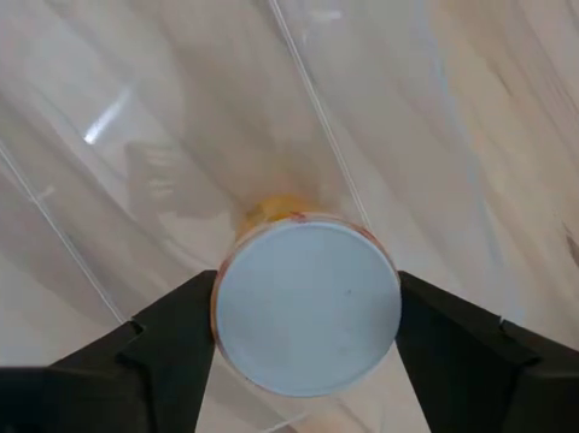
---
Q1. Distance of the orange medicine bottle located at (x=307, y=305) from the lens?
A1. 3.5 inches.

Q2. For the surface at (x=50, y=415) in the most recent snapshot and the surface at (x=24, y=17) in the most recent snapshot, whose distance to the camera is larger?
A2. The surface at (x=24, y=17) in the most recent snapshot.

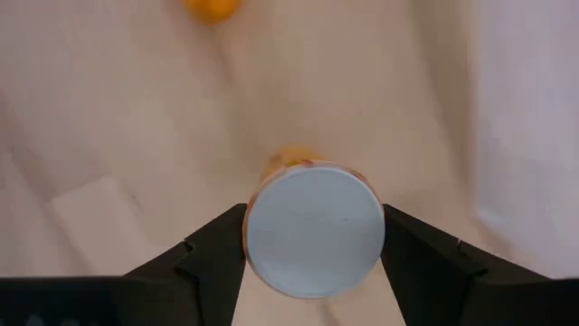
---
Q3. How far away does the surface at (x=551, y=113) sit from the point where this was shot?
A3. 7.7 inches.

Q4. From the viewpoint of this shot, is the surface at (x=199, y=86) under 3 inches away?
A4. No.

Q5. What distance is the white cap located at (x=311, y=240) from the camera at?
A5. 3.5 inches.

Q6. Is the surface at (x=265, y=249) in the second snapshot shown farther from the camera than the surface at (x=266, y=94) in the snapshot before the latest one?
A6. No.

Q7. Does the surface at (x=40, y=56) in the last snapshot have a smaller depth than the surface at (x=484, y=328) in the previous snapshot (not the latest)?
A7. No.

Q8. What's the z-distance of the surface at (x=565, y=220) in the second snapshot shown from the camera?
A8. 8.3 inches.

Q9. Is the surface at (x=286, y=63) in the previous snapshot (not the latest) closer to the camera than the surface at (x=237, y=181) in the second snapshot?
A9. Yes.

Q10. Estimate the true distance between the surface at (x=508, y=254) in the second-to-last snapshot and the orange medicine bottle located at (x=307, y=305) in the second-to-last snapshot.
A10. 5.6 inches.

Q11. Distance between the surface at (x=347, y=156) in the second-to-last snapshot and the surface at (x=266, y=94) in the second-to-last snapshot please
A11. 1.7 inches.

